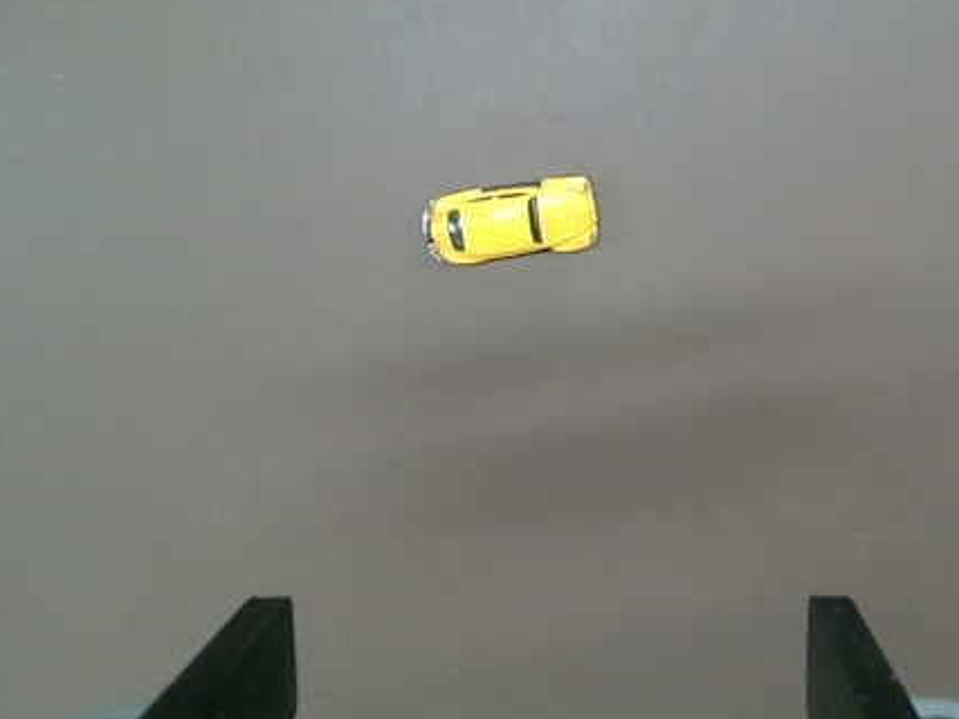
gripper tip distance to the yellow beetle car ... 394 mm
